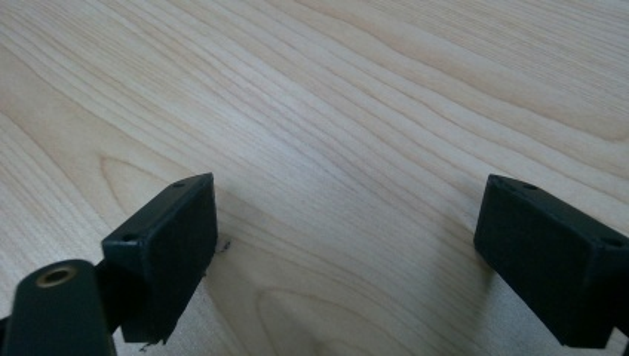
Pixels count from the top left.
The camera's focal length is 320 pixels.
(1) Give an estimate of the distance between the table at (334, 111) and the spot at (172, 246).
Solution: 8.0 cm
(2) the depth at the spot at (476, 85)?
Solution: 13.1 cm
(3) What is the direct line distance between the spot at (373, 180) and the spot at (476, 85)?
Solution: 6.3 cm
